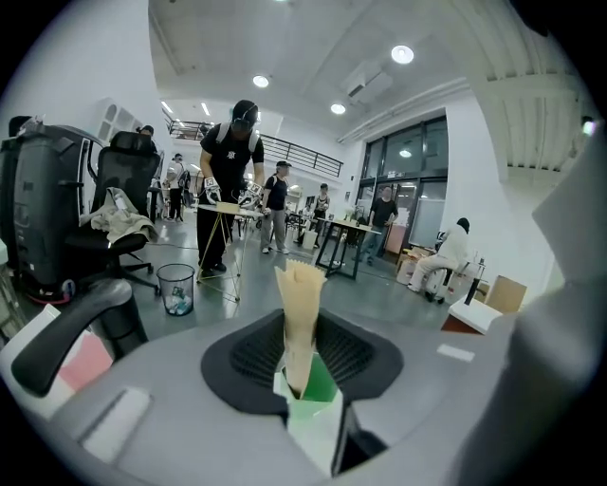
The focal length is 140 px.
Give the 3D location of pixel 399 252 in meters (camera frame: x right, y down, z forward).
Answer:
(2.850, 0.323, 3.618)

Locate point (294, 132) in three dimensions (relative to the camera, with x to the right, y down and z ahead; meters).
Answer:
(-0.260, -4.803, 5.442)

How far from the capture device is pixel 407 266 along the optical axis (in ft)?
7.340

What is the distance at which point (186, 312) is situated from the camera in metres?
0.716

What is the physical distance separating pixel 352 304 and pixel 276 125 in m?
7.319

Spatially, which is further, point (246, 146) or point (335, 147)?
point (335, 147)

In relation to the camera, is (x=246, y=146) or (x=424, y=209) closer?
(x=246, y=146)

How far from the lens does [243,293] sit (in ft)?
3.710

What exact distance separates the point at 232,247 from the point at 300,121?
6384 mm

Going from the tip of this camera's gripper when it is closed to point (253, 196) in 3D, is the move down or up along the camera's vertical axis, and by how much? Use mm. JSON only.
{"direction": "up", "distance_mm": 372}

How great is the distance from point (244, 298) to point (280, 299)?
0.308m

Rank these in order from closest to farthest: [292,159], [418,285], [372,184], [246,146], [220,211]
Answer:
[220,211] → [246,146] → [418,285] → [372,184] → [292,159]

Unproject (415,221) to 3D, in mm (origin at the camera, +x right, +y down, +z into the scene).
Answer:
(3123, -519, 3239)

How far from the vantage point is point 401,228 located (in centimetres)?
367.8

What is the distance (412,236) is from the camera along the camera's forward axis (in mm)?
3304

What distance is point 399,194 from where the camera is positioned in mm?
3835

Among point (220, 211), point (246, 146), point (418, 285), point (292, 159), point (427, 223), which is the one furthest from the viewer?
point (292, 159)

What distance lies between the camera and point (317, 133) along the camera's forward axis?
18.412ft

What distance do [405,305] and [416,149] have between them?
4553 mm

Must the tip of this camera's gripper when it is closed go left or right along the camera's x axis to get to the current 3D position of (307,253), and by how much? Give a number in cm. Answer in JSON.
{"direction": "right", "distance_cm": 14.0}

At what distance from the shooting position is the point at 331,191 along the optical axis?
641.8 centimetres

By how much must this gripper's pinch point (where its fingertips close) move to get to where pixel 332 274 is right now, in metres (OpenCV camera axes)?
(0.457, 0.442, 1.908)

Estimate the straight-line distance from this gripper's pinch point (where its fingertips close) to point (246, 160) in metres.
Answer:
1.345

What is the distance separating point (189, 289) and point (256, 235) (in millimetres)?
2726

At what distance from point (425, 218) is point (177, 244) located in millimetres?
5183

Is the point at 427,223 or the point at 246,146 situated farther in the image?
the point at 427,223

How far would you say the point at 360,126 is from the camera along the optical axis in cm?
450.0
